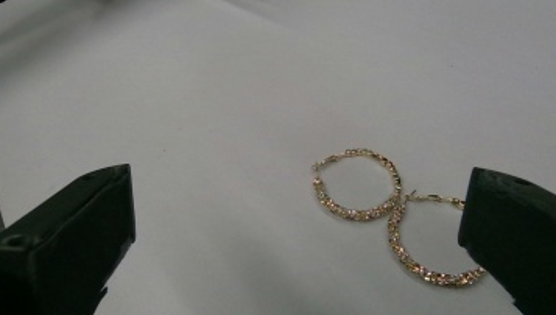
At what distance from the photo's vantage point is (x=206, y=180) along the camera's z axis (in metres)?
0.194

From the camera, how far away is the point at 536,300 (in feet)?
0.227

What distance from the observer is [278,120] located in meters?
0.213

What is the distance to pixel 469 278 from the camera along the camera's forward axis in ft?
0.458

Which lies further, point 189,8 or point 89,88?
point 189,8

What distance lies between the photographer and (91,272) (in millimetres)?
68

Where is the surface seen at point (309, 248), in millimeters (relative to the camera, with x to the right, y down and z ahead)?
(14, 42, 159)

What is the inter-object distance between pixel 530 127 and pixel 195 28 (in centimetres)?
25.9

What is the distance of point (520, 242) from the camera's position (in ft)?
0.229

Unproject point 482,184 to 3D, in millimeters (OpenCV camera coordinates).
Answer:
(45, 6, 78)

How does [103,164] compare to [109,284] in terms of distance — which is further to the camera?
[103,164]

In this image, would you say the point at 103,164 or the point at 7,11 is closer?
the point at 103,164

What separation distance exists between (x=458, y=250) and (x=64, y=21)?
43.5 centimetres

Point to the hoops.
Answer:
(391,211)

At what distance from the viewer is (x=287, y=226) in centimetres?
16.7

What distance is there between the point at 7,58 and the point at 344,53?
13.63 inches

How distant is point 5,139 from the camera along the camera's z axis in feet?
0.825

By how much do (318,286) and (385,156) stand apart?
0.076 m
